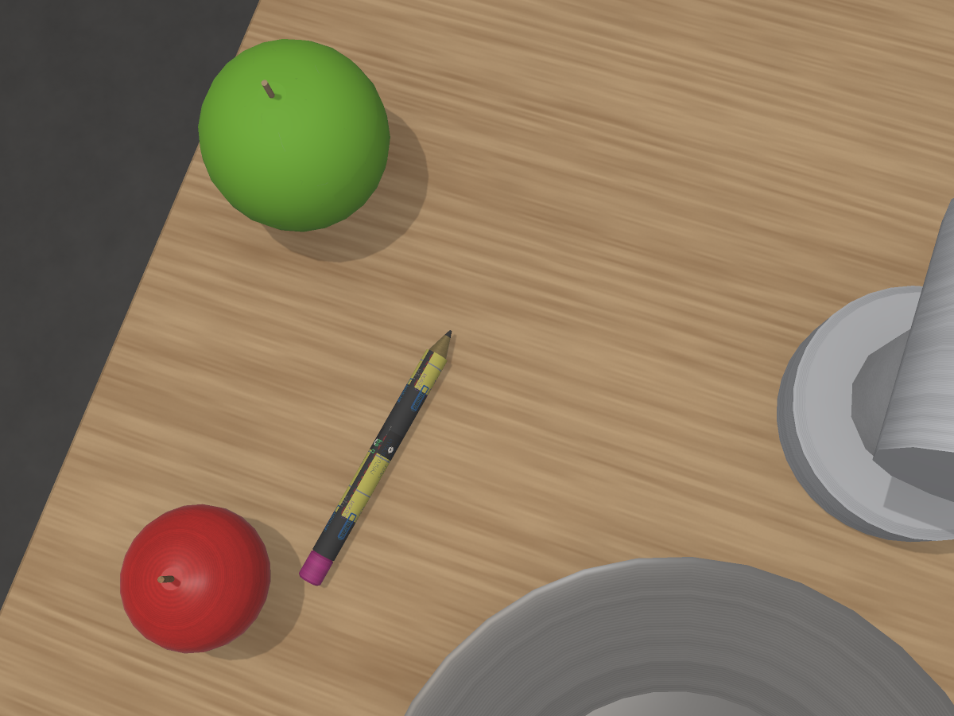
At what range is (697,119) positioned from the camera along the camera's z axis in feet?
1.446

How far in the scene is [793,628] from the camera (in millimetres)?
377

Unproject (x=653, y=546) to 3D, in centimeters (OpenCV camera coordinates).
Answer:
(7.6, 8.1, 40.1)

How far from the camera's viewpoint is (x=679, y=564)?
1.253 ft

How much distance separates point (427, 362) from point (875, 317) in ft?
0.622

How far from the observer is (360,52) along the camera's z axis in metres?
0.460

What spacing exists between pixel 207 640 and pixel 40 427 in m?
1.152

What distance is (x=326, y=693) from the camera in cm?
39.7

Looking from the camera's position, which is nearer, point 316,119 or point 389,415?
point 316,119

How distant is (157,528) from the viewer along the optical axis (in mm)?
369

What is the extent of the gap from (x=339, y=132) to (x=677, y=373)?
0.591 feet

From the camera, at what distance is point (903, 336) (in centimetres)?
33.8

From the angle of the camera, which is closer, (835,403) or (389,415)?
(835,403)

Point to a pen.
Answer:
(375, 463)

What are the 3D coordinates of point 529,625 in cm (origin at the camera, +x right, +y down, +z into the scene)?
(2.2, 11.0, 38.3)

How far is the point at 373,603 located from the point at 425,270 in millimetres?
152

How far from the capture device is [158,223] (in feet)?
4.712

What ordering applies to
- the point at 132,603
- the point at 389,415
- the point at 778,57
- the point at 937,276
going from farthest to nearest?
the point at 778,57 > the point at 389,415 > the point at 132,603 > the point at 937,276
